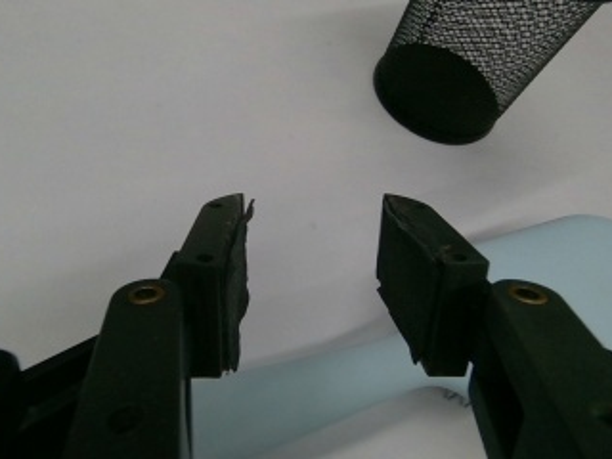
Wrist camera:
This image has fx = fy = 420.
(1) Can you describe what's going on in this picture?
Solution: Two dark gripper jaws reach in from the bottom of the view, held open above a pale, plain surface. A smooth light blue object stretches behind them along the lower part of the scene. At the top right, a black mesh container lies with its solid base showing.
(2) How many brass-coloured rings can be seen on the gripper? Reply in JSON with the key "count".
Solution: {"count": 2}
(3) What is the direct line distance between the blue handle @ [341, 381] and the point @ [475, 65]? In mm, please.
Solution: 163 millimetres
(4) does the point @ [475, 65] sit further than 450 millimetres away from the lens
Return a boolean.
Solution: false
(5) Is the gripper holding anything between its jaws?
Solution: No, the space between the jaws is empty.
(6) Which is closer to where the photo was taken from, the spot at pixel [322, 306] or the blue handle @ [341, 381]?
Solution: the blue handle @ [341, 381]
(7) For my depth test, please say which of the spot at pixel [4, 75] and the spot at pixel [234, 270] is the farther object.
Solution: the spot at pixel [4, 75]
